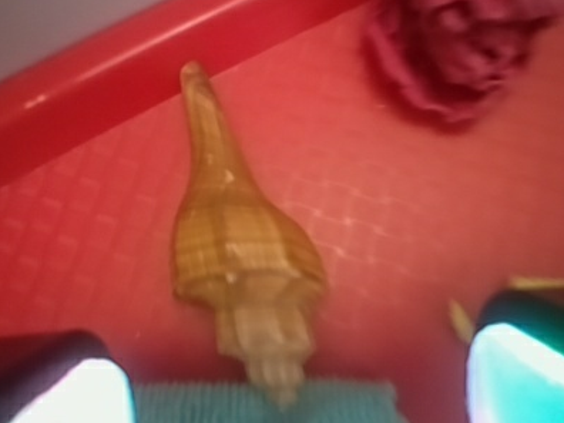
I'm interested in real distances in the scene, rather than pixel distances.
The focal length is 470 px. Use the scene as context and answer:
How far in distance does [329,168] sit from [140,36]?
61 mm

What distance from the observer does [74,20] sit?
0.118 metres

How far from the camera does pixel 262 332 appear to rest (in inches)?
3.73

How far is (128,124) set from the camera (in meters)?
0.129

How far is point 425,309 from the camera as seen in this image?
0.117 m

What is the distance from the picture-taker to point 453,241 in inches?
4.74

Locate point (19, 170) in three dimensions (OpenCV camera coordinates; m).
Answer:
(-0.070, -0.011, 0.126)

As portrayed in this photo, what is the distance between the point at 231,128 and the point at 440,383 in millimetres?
84

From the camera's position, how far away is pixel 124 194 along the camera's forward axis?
0.411 ft

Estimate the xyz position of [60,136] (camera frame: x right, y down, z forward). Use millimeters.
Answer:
(-59, -20, 125)

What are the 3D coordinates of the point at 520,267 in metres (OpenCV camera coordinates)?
(0.062, 0.015, 0.119)

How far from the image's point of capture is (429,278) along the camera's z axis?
11.9cm

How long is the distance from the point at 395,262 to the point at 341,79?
0.053m

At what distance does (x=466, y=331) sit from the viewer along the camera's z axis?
0.373ft

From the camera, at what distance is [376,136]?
12.6 centimetres

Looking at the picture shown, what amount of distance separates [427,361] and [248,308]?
5.0 cm

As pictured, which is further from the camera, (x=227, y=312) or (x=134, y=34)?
(x=134, y=34)

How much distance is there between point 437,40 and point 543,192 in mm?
53

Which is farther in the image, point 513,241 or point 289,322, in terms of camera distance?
point 513,241

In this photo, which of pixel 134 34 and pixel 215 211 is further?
pixel 134 34

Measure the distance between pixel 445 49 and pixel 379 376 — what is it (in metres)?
0.079
